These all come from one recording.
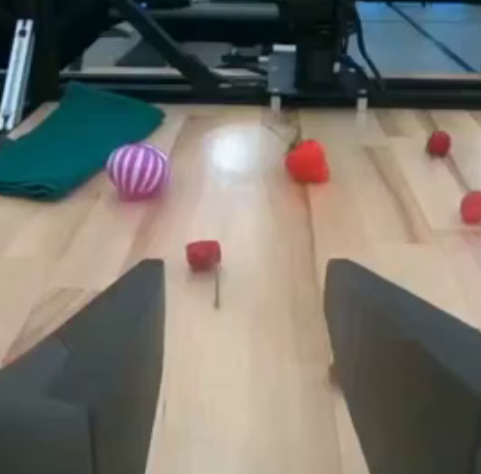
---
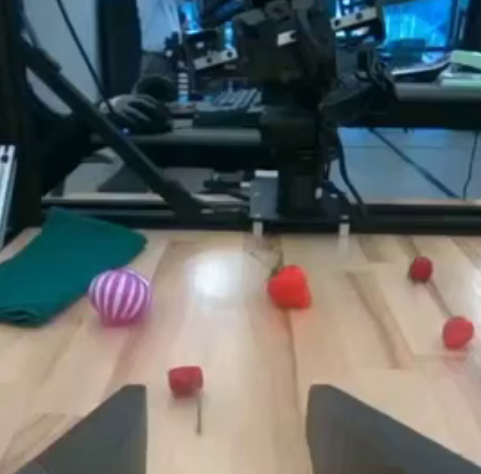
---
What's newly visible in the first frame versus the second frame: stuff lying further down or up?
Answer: Down
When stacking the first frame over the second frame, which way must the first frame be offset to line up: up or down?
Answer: Down
